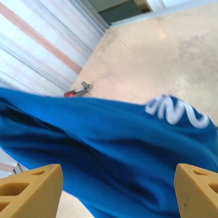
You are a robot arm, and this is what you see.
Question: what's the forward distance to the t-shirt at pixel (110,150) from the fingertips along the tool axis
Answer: About 0.034 m.

